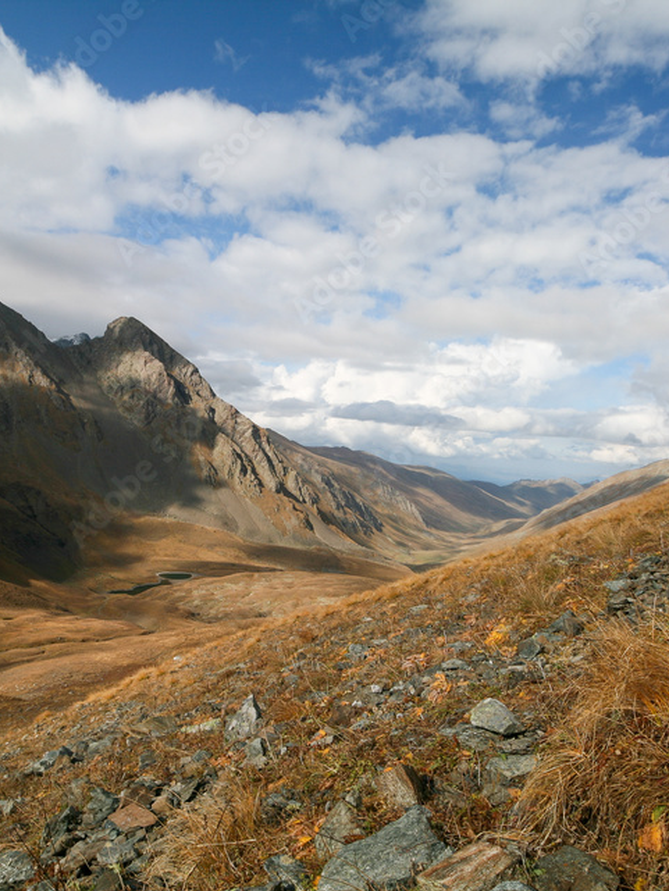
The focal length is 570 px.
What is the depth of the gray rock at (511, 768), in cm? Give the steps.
Endpoints: (485, 766), (535, 766)
Actual size: about 37.9 cm
Size in the image = 535 - 485 = 50 px
Depth = focal length * actual size / size in the image = 570 * 37.9 / 50 = 432.1 cm
